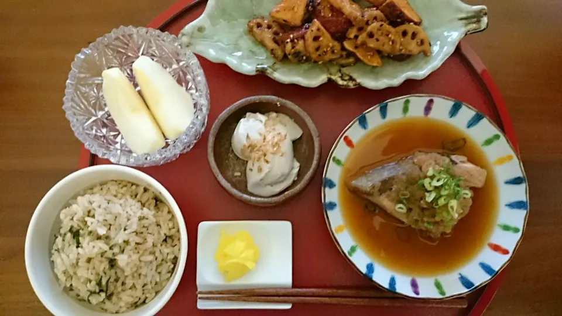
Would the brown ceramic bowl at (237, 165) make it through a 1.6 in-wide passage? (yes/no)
No.
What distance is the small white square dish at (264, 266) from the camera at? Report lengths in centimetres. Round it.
50 cm.
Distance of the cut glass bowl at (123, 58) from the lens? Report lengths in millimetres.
536 mm.
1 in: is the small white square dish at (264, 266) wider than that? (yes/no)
Yes.
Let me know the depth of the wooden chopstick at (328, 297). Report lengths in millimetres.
496 mm.
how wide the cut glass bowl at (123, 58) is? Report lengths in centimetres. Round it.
12 cm.
